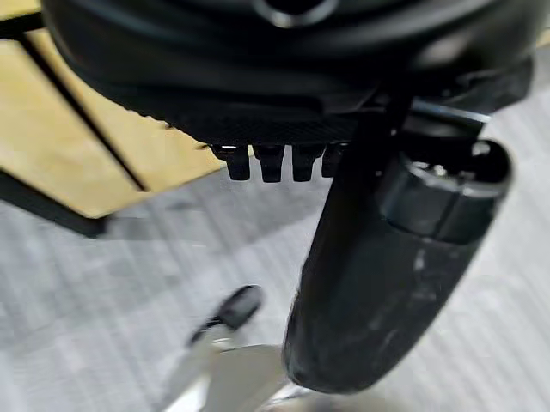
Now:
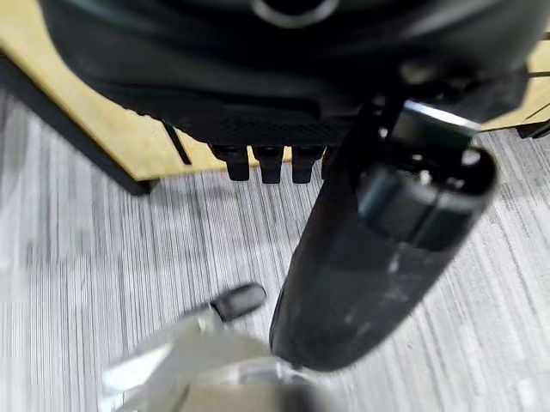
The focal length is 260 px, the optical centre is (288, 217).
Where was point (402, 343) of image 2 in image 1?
hidden
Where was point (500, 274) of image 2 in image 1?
hidden
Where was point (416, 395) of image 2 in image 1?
hidden
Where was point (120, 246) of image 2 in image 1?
[99, 295]
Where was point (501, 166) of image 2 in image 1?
hidden
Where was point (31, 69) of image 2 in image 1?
out of view
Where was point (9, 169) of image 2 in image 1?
out of view
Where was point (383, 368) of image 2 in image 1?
hidden
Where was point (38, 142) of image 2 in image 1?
out of view
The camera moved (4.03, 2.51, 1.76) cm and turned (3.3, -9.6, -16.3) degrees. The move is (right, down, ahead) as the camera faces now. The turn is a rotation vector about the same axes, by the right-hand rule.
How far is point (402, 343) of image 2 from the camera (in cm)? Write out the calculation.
In image 1: hidden, so can't triangulate
Estimated depth ~ 64.1 cm
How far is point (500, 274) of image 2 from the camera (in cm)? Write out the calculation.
In image 1: hidden, so can't triangulate
Estimated depth ~ 71.5 cm
